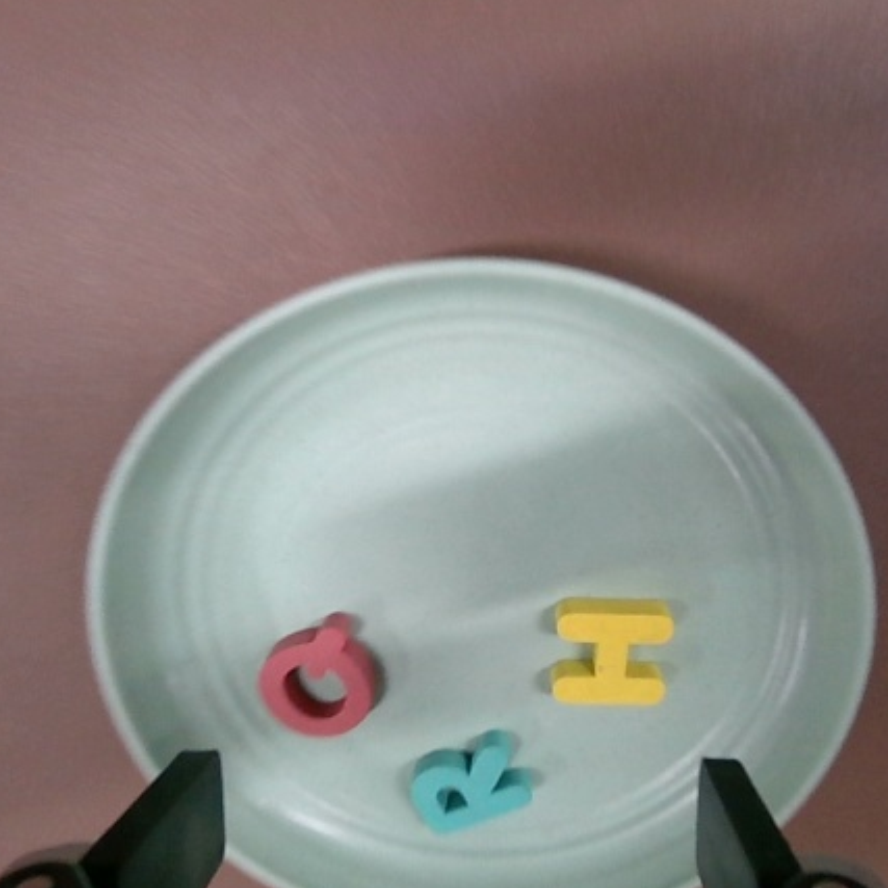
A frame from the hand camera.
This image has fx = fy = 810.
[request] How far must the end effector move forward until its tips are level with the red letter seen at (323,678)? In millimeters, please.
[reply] 72 millimeters
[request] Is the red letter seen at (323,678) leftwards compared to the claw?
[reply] yes
